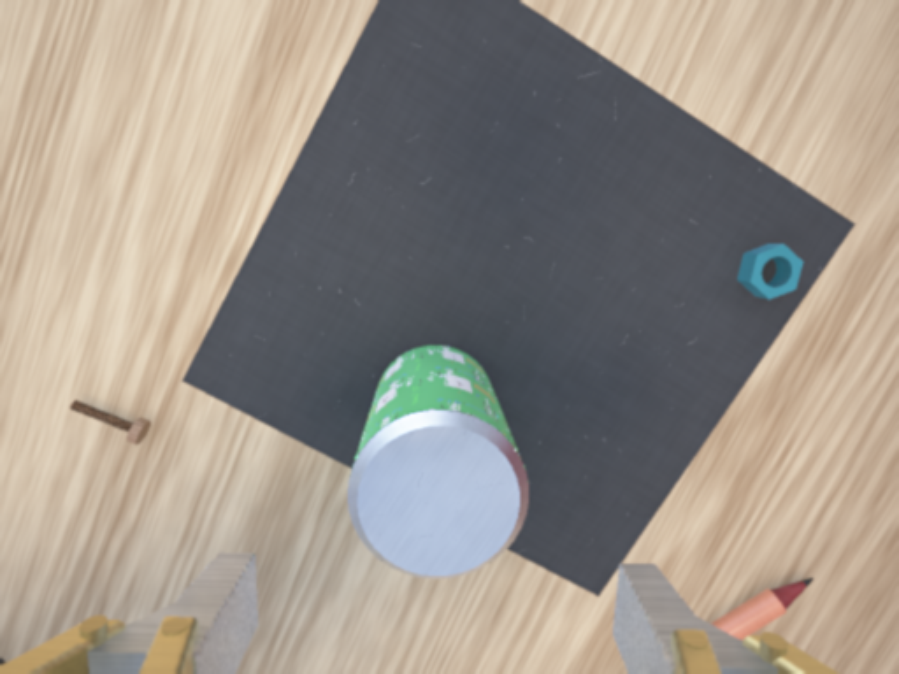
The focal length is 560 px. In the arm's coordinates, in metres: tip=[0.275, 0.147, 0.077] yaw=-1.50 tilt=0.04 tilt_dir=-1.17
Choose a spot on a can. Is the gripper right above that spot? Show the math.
Can: pixel (436, 469)
Where the gripper would land: (434, 479)
Error right in the picture ≈ 0.000 m
Error up in the picture ≈ 0.004 m
Picture right, in the arm's axes = (cos(yaw), sin(yaw)) = (cos(-1.50), sin(-1.50)) = (0.071, -0.997)
Picture up, in the arm's axes = (-sin(yaw), cos(yaw)) = (0.997, 0.071)
Move = error right * picture right + error up * picture up = 0.000 * (0.071, -0.997) + 0.004 * (0.997, 0.071) = (0.004, 0.000) m
New position = tip + move = (0.275, 0.147) + (0.004, 0.000) = (0.279, 0.147) m
Length of the move = sqrt(0.004^2 + 0.000^2) = 0.004 m
Lined up (within 0.02 m)? 0.004 < 0.02, so yes
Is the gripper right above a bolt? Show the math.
Bolt: pixel (116, 422)
Where the gripper would land: (434, 479)
Error right in the picture ≈ -0.172 m
Error up in the picture ≈ -0.022 m (measured in the arm's xy plane; from this camera angle, the point appears above the landing spot)
Picture right, in the arm's axes = (cos(yaw), sin(yaw)) = (cos(-1.50), sin(-1.50)) = (0.071, -0.997)
Picture up, in the arm's axes = (-sin(yaw), cos(yaw)) = (0.997, 0.071)
Move = error right * picture right + error up * picture up = -0.172 * (0.071, -0.997) + (-0.022) * (0.997, 0.071) = (-0.034, 0.170) m
New position = tip + move = (0.275, 0.147) + (-0.034, 0.170) = (0.241, 0.317) m
Length of the move = sqrt((-0.034)^2 + 0.170^2) = 0.173 m
Lined up (within 0.02 m)? 0.173 >= 0.02, so no
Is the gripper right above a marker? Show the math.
Marker: pixel (761, 609)
Where the gripper would land: (434, 479)
Error right in the picture ≈ 0.203 m
Error up in the picture ≈ -0.132 m
Picture right, in the arm's axes = (cos(yaw), sin(yaw)) = (cos(-1.50), sin(-1.50)) = (0.071, -0.997)
Picture up, in the arm's axes = (-sin(yaw), cos(yaw)) = (0.997, 0.071)
Move = error right * picture right + error up * picture up = 0.203 * (0.071, -0.997) + (-0.132) * (0.997, 0.071) = (-0.117, -0.212) m
New position = tip + move = (0.275, 0.147) + (-0.117, -0.212) = (0.158, -0.065) m
Length of the move = sqrt((-0.117)^2 + (-0.212)^2) = 0.242 m
Lined up (within 0.02 m)? 0.242 >= 0.02, so no
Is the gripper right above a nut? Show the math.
Nut: pixel (782, 276)
Where the gripper would land: (434, 479)
Error right in the picture ≈ 0.189 m
Error up in the picture ≈ 0.070 m
Picture right, in the arm's axes = (cos(yaw), sin(yaw)) = (cos(-1.50), sin(-1.50)) = (0.071, -0.997)
Picture up, in the arm's axes = (-sin(yaw), cos(yaw)) = (0.997, 0.071)
Move = error right * picture right + error up * picture up = 0.189 * (0.071, -0.997) + 0.070 * (0.997, 0.071) = (0.083, -0.183) m
New position = tip + move = (0.275, 0.147) + (0.083, -0.183) = (0.358, -0.036) m
Length of the move = sqrt(0.083^2 + (-0.183)^2) = 0.201 m
Lined up (within 0.02 m)? 0.201 >= 0.02, so no
